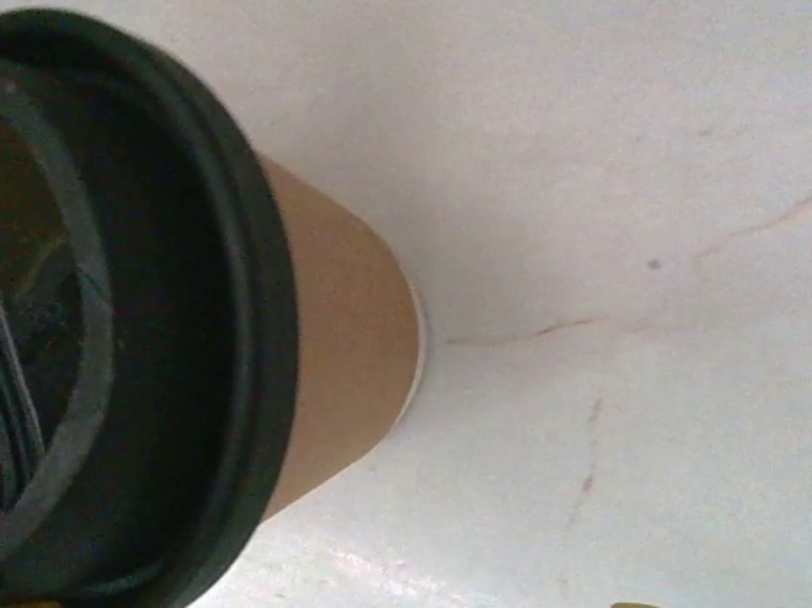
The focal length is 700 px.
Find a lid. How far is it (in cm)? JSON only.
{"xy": [39, 322], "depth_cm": 7.5}
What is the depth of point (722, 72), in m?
0.13
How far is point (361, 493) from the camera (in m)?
0.18
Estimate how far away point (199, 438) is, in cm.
7.9
